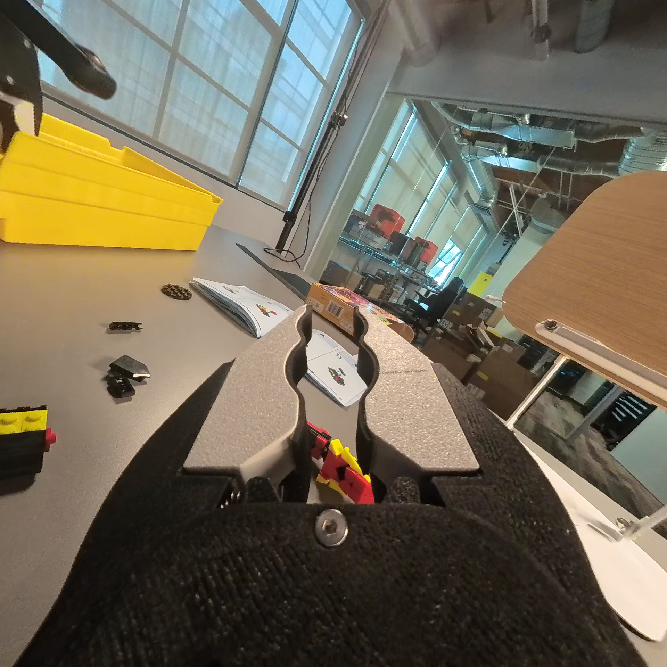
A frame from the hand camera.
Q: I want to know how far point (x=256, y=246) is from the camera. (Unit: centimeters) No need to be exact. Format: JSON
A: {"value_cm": 81}
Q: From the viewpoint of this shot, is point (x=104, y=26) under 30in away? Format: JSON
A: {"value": false}
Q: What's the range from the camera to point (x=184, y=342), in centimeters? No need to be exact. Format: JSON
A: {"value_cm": 26}
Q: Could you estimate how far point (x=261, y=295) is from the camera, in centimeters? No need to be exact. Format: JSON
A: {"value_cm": 44}
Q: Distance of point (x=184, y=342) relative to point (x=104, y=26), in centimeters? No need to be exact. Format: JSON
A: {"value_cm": 294}
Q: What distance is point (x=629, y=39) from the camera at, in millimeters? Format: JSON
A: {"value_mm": 1929}
